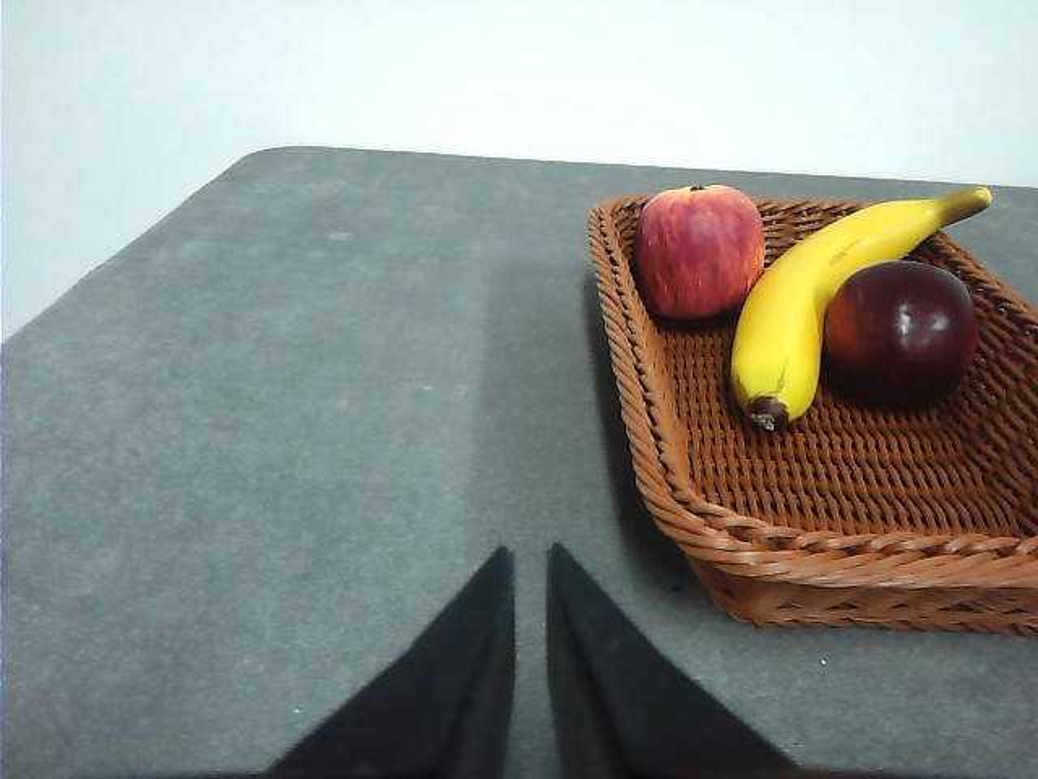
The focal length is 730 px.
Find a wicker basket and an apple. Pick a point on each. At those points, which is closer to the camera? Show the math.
Wicker basket: pixel (852, 518), depth: about 29.1 cm
Apple: pixel (698, 234), depth: about 37.1 cm
Comparison: 29.1 < 37.1
Answer: wicker basket
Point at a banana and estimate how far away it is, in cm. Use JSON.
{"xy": [776, 349], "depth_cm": 32.6}
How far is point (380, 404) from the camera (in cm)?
35.4
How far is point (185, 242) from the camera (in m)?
0.503
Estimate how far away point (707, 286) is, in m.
0.380
